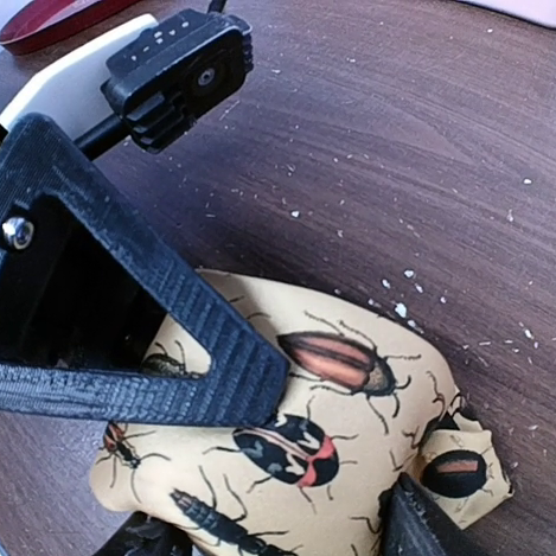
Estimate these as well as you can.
move needed by the fingertips to reach the pink box near (554,13), gripper frame
(in cm)
20.0 centimeters right; 18.7 centimeters up; 19.9 centimeters forward
